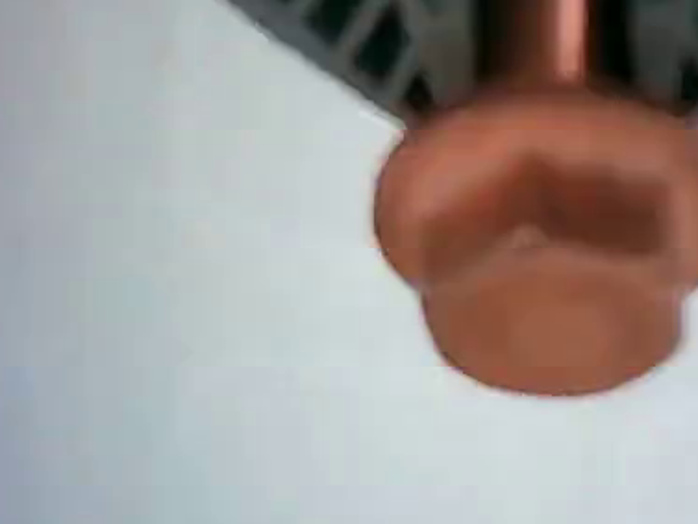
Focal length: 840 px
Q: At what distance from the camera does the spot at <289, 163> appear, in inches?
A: 10.0 inches.
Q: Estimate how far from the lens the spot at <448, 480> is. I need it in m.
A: 0.272 metres.
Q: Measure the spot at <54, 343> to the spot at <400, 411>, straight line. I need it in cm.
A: 11.1 centimetres.
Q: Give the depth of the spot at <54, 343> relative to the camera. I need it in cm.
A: 25.7 centimetres.
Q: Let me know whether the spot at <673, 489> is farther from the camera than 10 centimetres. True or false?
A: True.
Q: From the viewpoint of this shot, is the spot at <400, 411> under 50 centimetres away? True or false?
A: True.
